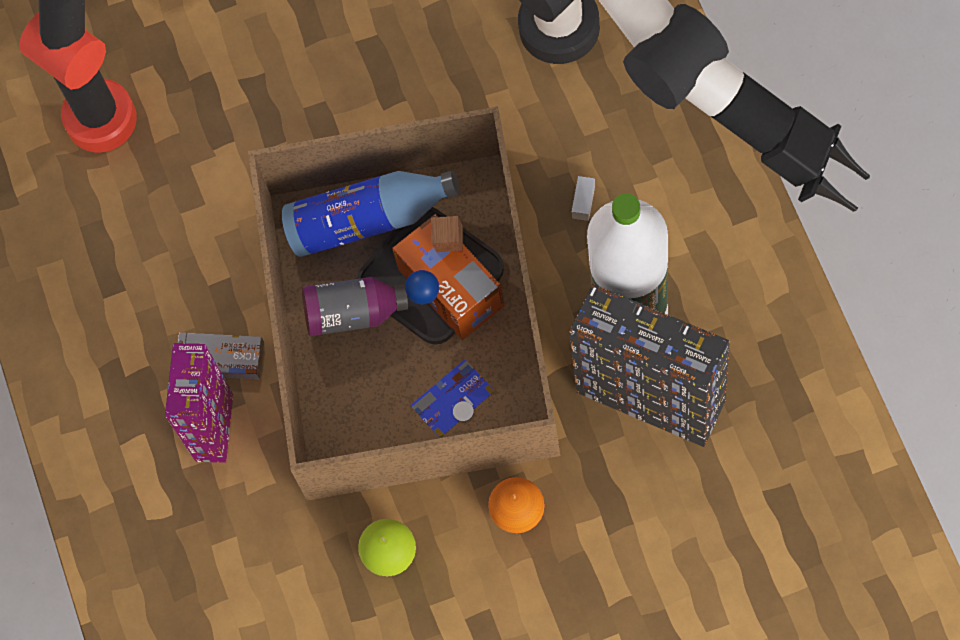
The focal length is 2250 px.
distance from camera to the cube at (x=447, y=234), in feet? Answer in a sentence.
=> The estimated depth of the cube at (x=447, y=234) from the camera is 9 feet.
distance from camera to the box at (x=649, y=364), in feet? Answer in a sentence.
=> The estimated depth of the box at (x=649, y=364) from the camera is 8 feet.
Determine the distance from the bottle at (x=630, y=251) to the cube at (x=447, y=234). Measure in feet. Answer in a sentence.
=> The straight-line distance between the bottle at (x=630, y=251) and the cube at (x=447, y=234) is 1 foot.
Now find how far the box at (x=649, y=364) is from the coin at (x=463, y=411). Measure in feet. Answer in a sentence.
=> The direct distance between the coin at (x=463, y=411) and the box at (x=649, y=364) works out to 1 foot.
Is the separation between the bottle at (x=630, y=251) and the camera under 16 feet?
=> Yes.
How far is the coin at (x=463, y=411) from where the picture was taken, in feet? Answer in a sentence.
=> The distance between the lens and the coin at (x=463, y=411) is 9 feet.
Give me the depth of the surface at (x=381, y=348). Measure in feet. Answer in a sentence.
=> Measured from the camera, the surface at (x=381, y=348) is 9 feet away.
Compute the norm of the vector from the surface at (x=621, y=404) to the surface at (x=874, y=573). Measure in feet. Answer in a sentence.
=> The surface at (x=621, y=404) and the surface at (x=874, y=573) sit about 1 foot from each other.
